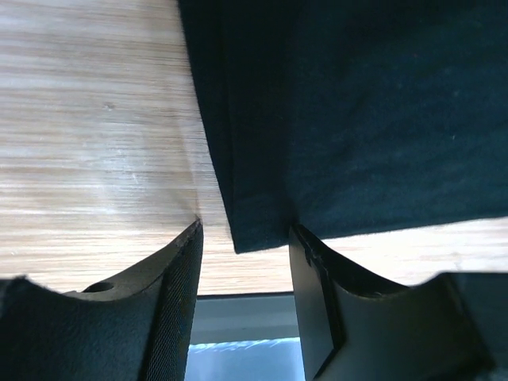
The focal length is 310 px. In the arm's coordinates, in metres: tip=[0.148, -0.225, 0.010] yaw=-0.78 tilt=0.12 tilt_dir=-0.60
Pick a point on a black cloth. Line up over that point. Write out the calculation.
Black cloth: pixel (355, 114)
Going straight down, the gripper lands at: (247, 228)
Error right in the picture ≈ 0.036 m
Error up in the picture ≈ 0.065 m
Picture right, in the arm's axes = (cos(yaw), sin(yaw)) = (cos(-0.78), sin(-0.78)) = (0.711, -0.703)
Picture up, in the arm's axes = (-sin(yaw), cos(yaw)) = (0.703, 0.711)
Move = error right × picture right + error up × picture up = 0.036 × (0.711, -0.703) + 0.065 × (0.703, 0.711) = (0.071, 0.021) m
Goal = tip + move = (0.148, -0.225) + (0.071, 0.021) = (0.219, -0.204) m
Distance to move = √(0.071² + 0.021²) = 0.074 m
Lined up before the move (within 0.02 m)? 0.074 ≥ 0.02, so no
